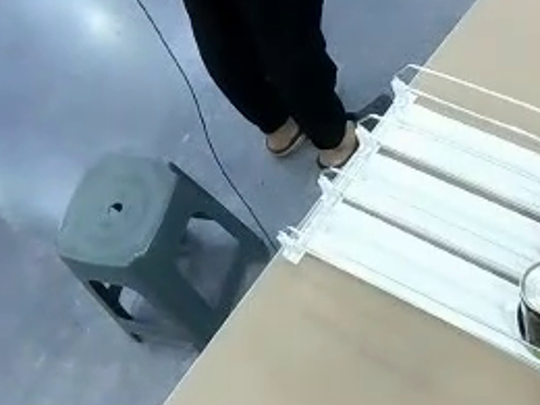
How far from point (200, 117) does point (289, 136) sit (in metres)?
0.363

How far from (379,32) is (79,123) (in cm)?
100.6

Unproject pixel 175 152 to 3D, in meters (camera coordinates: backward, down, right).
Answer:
(-2.214, -0.151, -0.282)

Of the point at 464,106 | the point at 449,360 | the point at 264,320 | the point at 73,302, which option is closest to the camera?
the point at 449,360

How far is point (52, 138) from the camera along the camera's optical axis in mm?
2438

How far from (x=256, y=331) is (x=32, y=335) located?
4.754 ft

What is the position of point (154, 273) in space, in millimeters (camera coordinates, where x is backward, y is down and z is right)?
(-1535, 142, -241)

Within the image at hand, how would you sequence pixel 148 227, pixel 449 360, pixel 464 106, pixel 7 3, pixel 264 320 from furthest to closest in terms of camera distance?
pixel 7 3, pixel 148 227, pixel 464 106, pixel 264 320, pixel 449 360

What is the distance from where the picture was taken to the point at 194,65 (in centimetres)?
238.5

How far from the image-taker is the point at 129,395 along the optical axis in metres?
1.835

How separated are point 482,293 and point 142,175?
1.025 m

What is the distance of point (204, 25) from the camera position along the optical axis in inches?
63.84

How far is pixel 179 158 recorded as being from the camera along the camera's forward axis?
2198 millimetres

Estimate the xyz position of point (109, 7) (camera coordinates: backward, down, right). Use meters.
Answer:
(-2.718, -0.740, -0.612)

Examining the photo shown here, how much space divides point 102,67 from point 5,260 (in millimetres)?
748

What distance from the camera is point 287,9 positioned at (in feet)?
4.800

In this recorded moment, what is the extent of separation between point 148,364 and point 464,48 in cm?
127.8

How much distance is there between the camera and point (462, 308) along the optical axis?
70.8 centimetres

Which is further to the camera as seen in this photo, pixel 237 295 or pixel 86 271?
pixel 237 295

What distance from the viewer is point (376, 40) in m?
2.191

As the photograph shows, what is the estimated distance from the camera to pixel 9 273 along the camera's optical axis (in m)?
2.195

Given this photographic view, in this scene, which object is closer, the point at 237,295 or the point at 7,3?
the point at 237,295

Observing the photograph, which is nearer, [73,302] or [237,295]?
[237,295]
